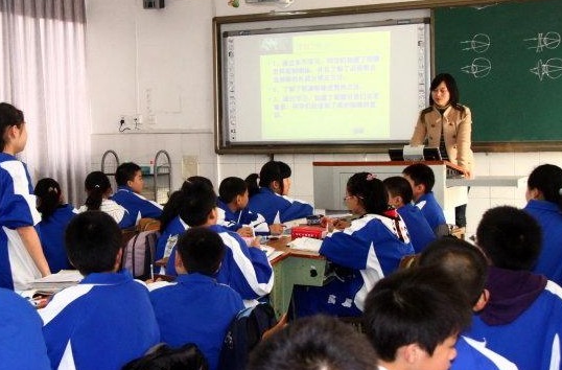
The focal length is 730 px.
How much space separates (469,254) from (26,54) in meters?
5.43

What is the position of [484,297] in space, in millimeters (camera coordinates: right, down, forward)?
(560, 310, 2034)

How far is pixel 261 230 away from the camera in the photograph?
436 cm

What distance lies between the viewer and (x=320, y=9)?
6.21 metres

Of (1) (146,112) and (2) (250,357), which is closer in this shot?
(2) (250,357)

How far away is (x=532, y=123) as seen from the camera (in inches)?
226

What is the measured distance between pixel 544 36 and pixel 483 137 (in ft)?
2.93

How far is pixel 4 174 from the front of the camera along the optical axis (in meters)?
2.81

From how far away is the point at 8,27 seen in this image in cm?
627

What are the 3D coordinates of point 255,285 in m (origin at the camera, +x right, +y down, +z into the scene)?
(-0.11, 0.44, 3.16)

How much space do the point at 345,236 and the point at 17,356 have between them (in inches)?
83.7

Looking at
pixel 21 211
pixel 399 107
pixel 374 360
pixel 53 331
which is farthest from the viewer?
pixel 399 107

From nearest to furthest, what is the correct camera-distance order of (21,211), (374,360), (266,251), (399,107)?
(374,360), (21,211), (266,251), (399,107)

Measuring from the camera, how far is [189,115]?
686 centimetres

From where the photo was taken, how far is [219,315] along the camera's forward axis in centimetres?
239

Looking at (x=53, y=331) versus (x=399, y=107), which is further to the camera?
(x=399, y=107)

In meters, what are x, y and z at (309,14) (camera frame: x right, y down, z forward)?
(0.25, -1.47, 6.26)

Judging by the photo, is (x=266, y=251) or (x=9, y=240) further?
(x=266, y=251)

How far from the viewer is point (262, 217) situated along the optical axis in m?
4.55

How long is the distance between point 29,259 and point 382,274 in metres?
1.69

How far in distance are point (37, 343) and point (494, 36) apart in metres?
4.84

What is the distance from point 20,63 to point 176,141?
5.17 ft

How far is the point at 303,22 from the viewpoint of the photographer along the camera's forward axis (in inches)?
249
